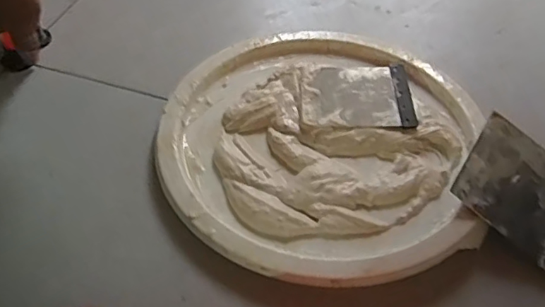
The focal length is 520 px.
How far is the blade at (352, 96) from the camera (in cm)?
50.6
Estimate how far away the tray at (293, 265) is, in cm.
48.3
